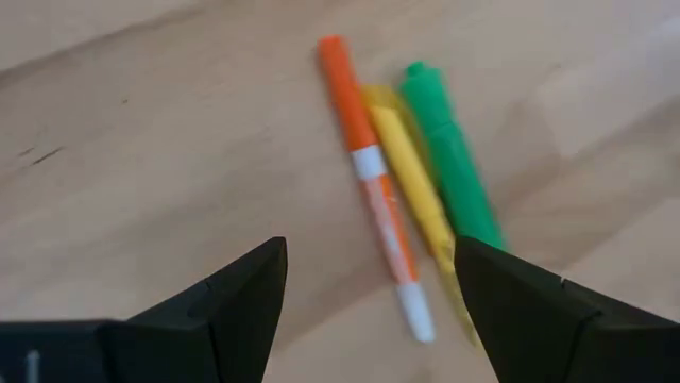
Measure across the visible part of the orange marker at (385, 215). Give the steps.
Actual size ≈ 14.4 cm
Edge pixels: (327, 36), (427, 341)
Size in pixels = √((427 - 327)² + (341 - 36)²) = 321 px
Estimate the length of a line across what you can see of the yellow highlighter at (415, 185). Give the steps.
Actual size ≈ 13.6 cm
Edge pixels: (375, 85), (479, 344)
Size in pixels = √((479 - 375)² + (344 - 85)²) = 279 px
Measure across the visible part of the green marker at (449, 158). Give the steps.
Actual size ≈ 1.7 cm
Edge pixels: (434, 165), (469, 151)
Size in pixels = √((469 - 434)² + (165 - 151)²) = 38 px
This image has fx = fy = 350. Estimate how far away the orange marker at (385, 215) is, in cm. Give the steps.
Depth = focal length · actual size / size in pixels = 350 · 14.4 / 321 = 15.7 cm
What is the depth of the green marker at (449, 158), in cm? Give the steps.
Depth = focal length · actual size / size in pixels = 350 · 1.7 / 38 = 15.7 cm
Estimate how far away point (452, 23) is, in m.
0.163
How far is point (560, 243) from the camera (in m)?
0.186
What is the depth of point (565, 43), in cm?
18.0
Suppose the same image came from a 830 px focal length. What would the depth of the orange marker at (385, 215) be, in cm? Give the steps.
Depth = focal length · actual size / size in pixels = 830 · 14.4 / 321 = 37.2 cm
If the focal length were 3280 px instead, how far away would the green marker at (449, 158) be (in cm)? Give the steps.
Depth = focal length · actual size / size in pixels = 3280 · 1.7 / 38 = 146.7 cm
